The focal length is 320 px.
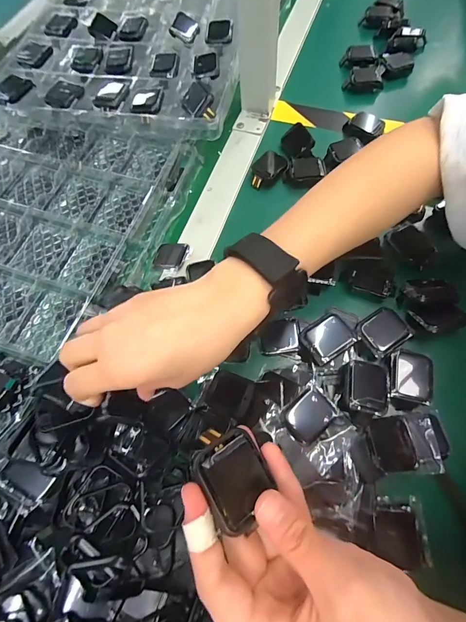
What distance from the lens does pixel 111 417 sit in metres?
0.264

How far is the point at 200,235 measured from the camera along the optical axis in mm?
354

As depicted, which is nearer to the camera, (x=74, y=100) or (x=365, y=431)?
(x=365, y=431)

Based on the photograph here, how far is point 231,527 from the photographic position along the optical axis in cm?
15.8

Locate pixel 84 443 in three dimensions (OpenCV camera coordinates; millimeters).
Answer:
(-113, 102, 260)

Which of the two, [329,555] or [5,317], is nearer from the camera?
[329,555]

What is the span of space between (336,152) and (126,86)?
26.8 centimetres

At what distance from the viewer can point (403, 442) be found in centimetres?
24.4

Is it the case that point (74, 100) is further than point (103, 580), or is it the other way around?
point (74, 100)

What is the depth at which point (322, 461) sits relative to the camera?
247 millimetres

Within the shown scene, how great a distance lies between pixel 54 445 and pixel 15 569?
0.249ft

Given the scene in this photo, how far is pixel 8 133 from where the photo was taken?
15.92 inches

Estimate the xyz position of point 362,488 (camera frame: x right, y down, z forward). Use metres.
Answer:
(0.101, 0.135, 0.246)

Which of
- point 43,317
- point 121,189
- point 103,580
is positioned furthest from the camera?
point 121,189

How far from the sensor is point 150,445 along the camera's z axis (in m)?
0.275

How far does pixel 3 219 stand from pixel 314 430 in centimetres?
39.1

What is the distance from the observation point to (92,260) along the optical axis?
342 millimetres

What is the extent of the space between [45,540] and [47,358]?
0.459 ft

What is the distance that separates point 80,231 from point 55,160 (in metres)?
0.117

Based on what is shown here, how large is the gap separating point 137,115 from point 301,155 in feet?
0.648

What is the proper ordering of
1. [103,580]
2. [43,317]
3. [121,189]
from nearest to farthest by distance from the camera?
[103,580] < [43,317] < [121,189]

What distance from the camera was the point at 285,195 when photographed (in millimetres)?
379

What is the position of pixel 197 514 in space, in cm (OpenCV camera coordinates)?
(-1.6, 9.5, 15.5)
